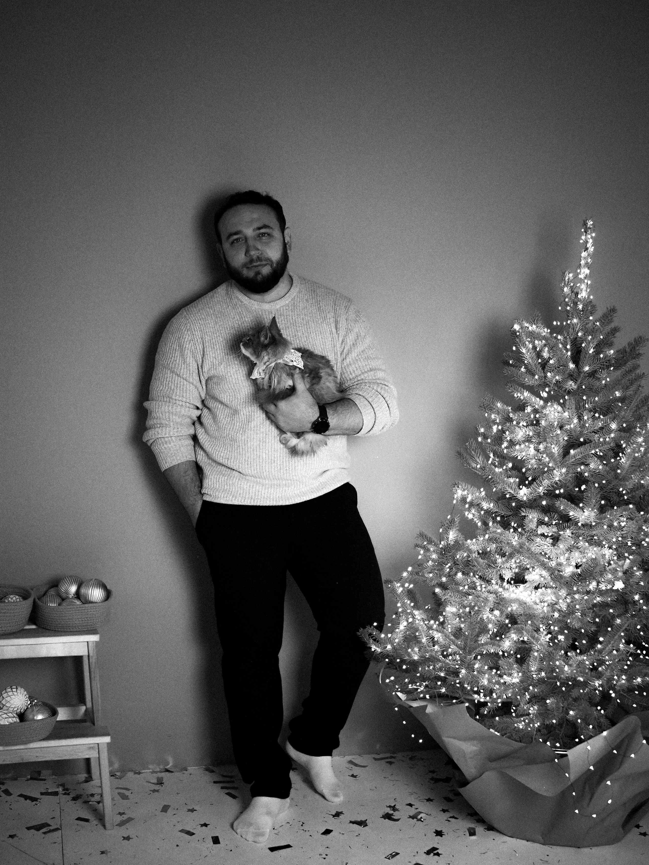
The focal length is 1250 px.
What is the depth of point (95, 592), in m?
3.419
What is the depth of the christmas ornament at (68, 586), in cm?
349.0
